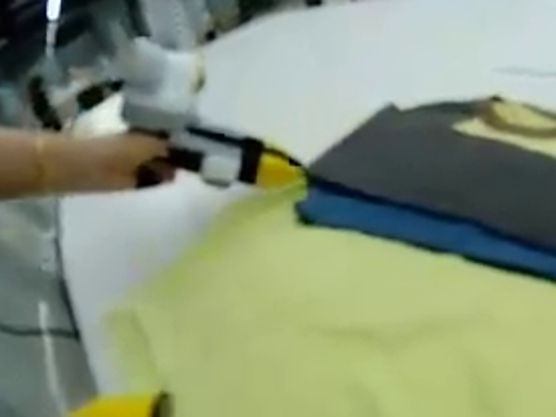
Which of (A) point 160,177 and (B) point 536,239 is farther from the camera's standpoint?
(A) point 160,177

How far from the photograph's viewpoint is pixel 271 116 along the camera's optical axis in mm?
621

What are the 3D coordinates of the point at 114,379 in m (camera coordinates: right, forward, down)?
(-0.141, 0.309, 0.133)

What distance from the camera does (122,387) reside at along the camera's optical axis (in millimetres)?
298

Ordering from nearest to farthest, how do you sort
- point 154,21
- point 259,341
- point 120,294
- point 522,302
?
point 522,302 → point 259,341 → point 120,294 → point 154,21

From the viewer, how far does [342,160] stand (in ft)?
1.308

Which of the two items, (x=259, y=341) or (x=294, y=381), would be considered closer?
(x=294, y=381)

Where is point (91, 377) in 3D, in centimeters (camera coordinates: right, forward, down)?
(-17.2, 32.8, 14.2)

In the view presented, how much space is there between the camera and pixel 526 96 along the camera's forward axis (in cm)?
39.0

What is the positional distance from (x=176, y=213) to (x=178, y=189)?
63 mm

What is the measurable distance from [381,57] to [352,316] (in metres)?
0.531

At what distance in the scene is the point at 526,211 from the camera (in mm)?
255

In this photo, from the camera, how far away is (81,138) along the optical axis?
14.50 inches

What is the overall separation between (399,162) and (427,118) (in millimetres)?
92

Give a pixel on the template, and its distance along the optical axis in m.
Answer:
[387,389], 0.205 m

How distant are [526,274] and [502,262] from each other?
0.059ft

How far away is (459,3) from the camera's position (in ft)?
2.843

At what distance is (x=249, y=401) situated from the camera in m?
0.239
